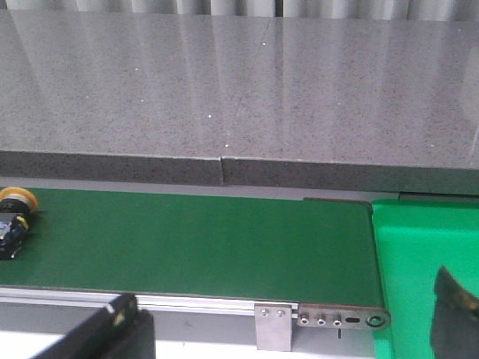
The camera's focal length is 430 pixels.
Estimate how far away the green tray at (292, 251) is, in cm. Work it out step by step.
Physical size ≈ 35.4 cm
Opposite edges: (28, 236), (375, 254)
Size in pixels = √((375 - 28)² + (254 - 236)²) = 347 px
Depth = focal length × physical size / size in pixels = 430 × 35.4 / 347 = 43.9 cm
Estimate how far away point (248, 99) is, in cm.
66.3
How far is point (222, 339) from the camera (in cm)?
43.7
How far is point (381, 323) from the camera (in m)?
0.387
